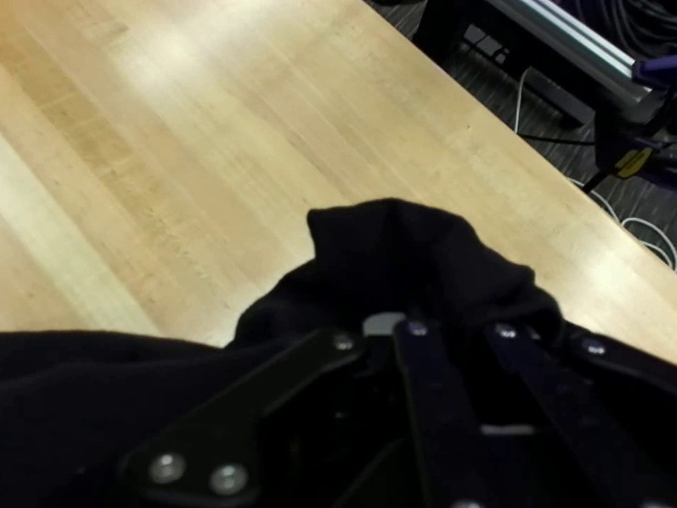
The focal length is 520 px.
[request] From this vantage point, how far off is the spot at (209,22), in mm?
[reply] 359
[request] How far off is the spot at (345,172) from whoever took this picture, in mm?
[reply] 323
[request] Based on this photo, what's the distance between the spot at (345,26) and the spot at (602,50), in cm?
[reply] 31.7
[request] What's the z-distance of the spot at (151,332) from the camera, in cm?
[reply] 26.8
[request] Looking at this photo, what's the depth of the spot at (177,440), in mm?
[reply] 87
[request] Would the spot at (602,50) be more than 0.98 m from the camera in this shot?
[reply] no
